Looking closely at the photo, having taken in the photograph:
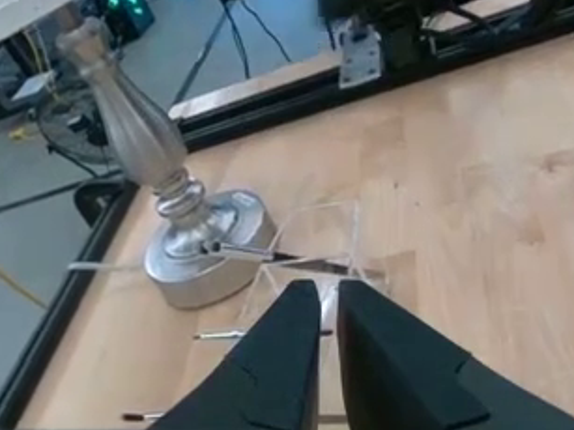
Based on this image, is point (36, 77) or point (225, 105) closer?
point (225, 105)

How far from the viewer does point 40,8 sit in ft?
1.079

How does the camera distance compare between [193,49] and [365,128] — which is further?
[193,49]

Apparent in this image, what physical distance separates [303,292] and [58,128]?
3123 mm

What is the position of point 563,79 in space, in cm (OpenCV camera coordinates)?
(26.9, -13.2, 59.5)

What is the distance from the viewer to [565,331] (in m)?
0.378

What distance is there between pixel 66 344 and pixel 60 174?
126.90 inches

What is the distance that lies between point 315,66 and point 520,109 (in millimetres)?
339

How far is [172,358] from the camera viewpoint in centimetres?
50.4

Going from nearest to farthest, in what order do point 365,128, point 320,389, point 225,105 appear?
1. point 320,389
2. point 365,128
3. point 225,105

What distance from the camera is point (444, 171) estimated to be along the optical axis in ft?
1.830

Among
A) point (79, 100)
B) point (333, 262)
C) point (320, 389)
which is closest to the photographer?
point (320, 389)

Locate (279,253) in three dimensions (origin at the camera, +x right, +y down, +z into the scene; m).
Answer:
(-0.007, 0.034, 0.547)

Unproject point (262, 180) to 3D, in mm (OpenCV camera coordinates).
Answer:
(-28, -39, 676)

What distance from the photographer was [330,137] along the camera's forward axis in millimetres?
693

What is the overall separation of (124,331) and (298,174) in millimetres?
242

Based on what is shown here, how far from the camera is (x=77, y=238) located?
281.9 centimetres

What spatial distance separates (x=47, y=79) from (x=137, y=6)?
3.935ft

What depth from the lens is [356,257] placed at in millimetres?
511

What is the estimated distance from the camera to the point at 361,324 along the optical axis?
87mm

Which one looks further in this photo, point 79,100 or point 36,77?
point 36,77

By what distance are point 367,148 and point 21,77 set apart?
5202 mm

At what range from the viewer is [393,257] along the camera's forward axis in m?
0.493
